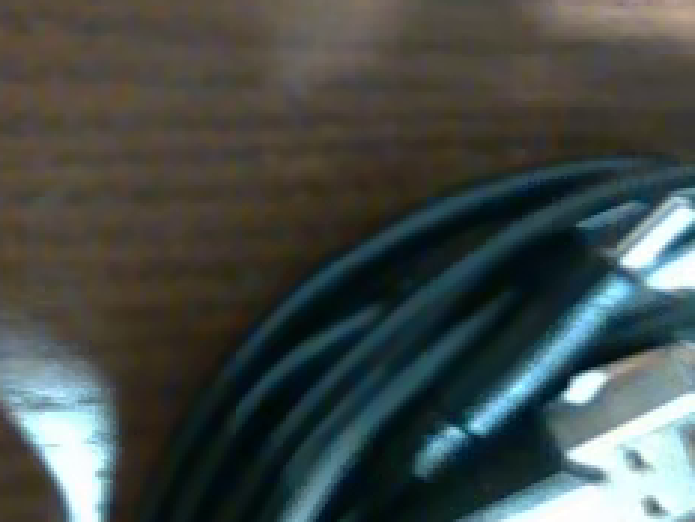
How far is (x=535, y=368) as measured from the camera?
0.09 meters

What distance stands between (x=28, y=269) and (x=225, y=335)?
0.02 metres

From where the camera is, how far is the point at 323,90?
3.68 inches

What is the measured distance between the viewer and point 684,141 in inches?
4.41

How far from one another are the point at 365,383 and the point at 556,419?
0.062 feet

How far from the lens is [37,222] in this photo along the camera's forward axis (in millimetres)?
86

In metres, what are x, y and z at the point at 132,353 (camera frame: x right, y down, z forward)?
(-0.021, 0.009, 0.093)

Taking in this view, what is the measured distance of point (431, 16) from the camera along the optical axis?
96mm

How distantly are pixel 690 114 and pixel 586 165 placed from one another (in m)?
0.02

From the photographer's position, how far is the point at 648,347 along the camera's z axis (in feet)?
0.31

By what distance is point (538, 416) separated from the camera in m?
0.09

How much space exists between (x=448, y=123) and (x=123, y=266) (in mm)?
35

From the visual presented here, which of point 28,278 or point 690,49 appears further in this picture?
point 690,49

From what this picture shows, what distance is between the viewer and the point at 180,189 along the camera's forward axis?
9.0cm

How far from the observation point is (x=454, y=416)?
88 mm

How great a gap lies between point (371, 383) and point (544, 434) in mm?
16

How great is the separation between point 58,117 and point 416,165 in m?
0.04

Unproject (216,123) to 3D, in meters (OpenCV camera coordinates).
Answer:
(-0.012, -0.013, 0.090)

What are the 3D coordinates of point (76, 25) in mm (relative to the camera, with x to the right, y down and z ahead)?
(-23, -20, 83)
